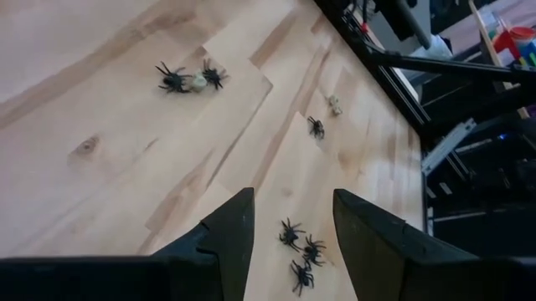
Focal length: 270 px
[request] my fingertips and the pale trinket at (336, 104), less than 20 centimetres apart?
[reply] No
